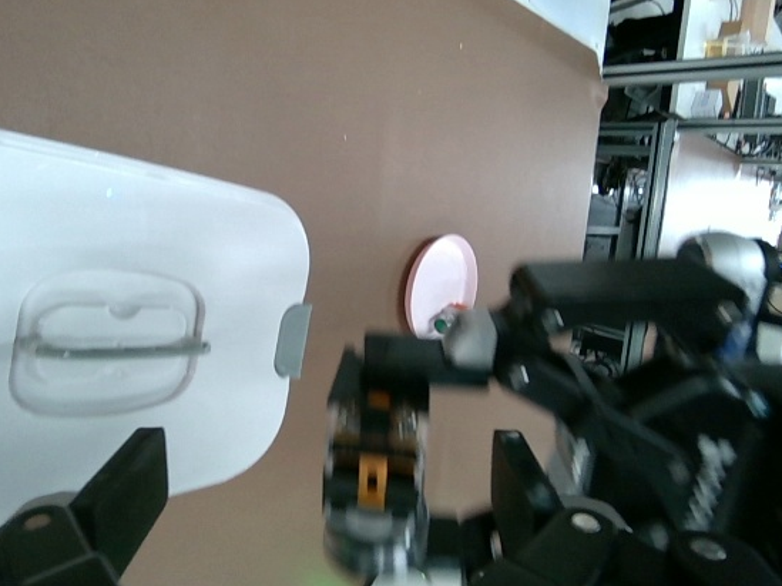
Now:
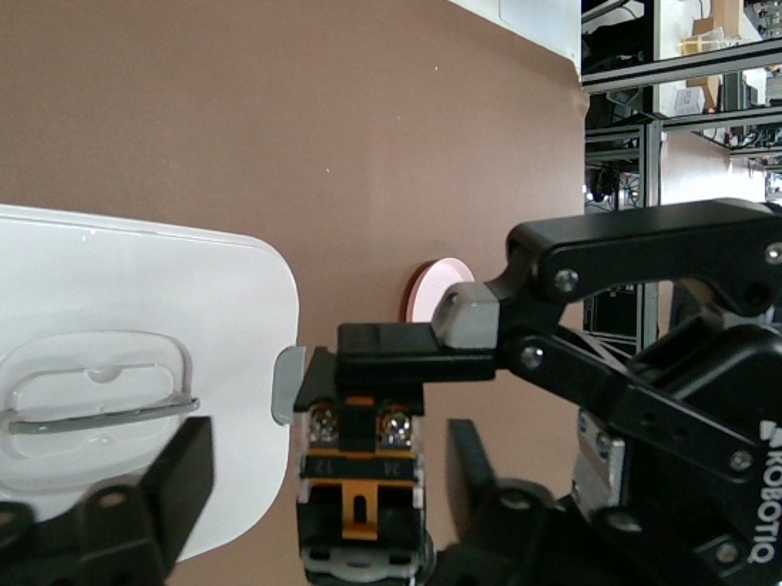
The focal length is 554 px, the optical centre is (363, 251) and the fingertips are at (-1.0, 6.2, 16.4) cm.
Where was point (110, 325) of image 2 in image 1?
[132, 266]
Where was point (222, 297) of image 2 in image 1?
[238, 249]
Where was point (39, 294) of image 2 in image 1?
[69, 229]
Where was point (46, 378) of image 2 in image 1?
[70, 309]
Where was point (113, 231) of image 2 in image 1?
[141, 176]
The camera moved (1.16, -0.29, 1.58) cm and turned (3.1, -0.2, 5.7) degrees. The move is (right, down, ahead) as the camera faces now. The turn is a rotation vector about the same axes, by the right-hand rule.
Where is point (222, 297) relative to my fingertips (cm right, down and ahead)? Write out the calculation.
Match in image 1: (238, 249)
Lens distortion: small
With the camera's turn undone = (238, 249) rotated by (-3.1, 0.2, -5.7) degrees = (242, 291)
Parallax in x = 242 - 222 = 20 px
Pixels from centre = 242 - 363 = -121 px
Depth = (focal length * move right - pixels from centre * move ahead) / parallax = (554 * 1.16 - (-121) * 1.58) / 20 = (642.64 - (-191.18)) / 20 = 833.82 / 20 = 41.7 cm
Right of the camera = (x - centre x) * depth / focal length = (222 - 363) * 41.7 / 554 = -10.6 cm
Down from the camera = (y - centre y) * depth / focal length = (297 - 251) * 41.7 / 554 = 3.5 cm
Offset = (right, down, depth) - fingertips = (-10.6, 3.5, 41.7) - (-1.0, 6.2, 16.4) = (-9.6, -2.7, 25.3) cm
Would closing now pinch that exact spot? no
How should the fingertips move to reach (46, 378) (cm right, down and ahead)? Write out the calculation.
Match in image 1: (70, 309)
Lens distortion: small
With the camera's turn undone = (70, 309) rotated by (-3.1, 0.2, -5.7) degrees = (79, 368)
Parallax in x = 79 - 46 = 33 px
Pixels from centre = 79 - 363 = -284 px
Depth = (focal length * move right - pixels from centre * move ahead) / parallax = (554 * 1.16 - (-284) * 1.58) / 33 = (642.64 - (-448.72)) / 33 = 1091.36 / 33 = 33.1 cm
Right of the camera: about -19.2 cm
Down from the camera: about 7.7 cm
Offset = (right, down, depth) - fingertips = (-19.2, 7.7, 33.1) - (-1.0, 6.2, 16.4) = (-18.2, 1.5, 16.7) cm
Would closing now pinch that exact spot? no
